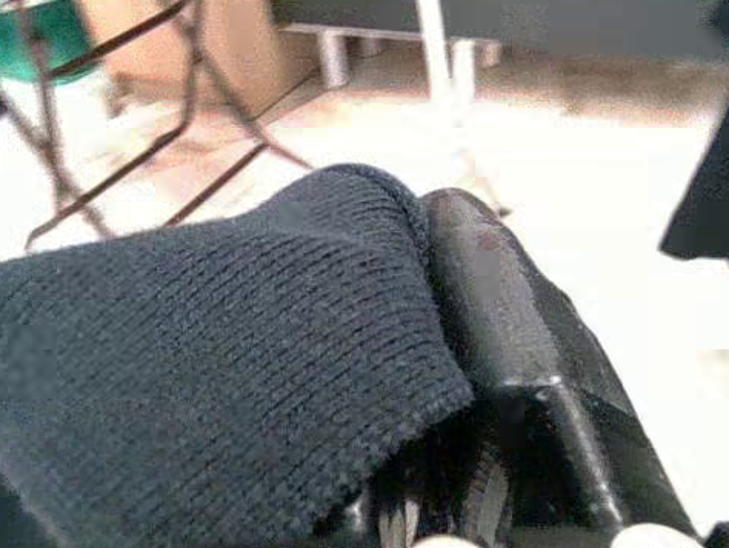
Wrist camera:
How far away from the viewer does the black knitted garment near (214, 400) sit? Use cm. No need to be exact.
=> 6 centimetres
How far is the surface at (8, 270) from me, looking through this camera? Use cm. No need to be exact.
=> 6 centimetres
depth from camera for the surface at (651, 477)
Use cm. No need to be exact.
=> 6 centimetres
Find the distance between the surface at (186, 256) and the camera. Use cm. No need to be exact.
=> 6 centimetres
